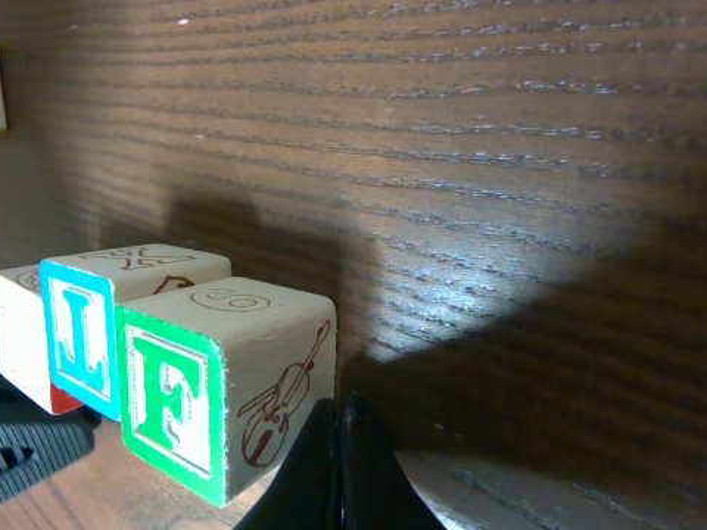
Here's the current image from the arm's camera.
Input: Quick sanity check: point column 595, row 52 more than 3 centimetres out from the camera?
Output: Yes
Input: I'm checking: point column 532, row 407 further than 10 centimetres from the camera?
Output: No
Input: I'd like the distance from the camera to point column 488, row 443. [centimetres] No need to be exact. Spell it out.
Output: Eight centimetres
Input: How far away from the viewer does point column 230, row 203 sit (centimetres)? No need to be exact. Spell it out.
Output: Eleven centimetres
Input: Depth reading at point column 80, row 387 (centimetres)? No need to be exact. Spell it out.
Output: Ten centimetres
Input: From this vantage point, how far off is point column 458, row 27 (centimetres)? No need to be exact. Spell it out.
Output: Seven centimetres
